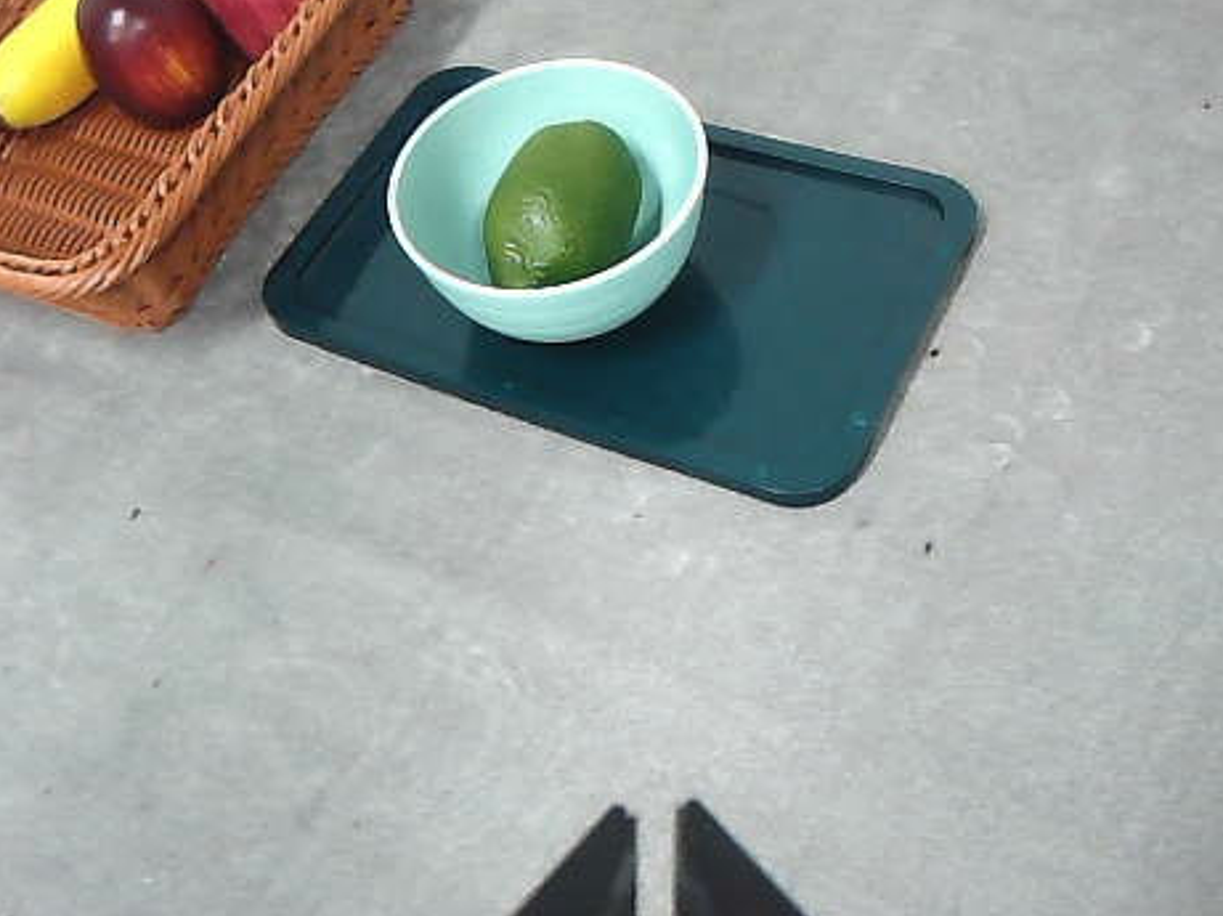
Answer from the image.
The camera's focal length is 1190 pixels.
The straight-line distance between the dark tray located at (815, 322) and the dark green oval avocado located at (558, 205) is 11 centimeters.
A gripper closing on the teal bowl needs an opening of about 12 centimeters.
Seen from the camera, the dark tray lies at a depth of 46 centimeters.
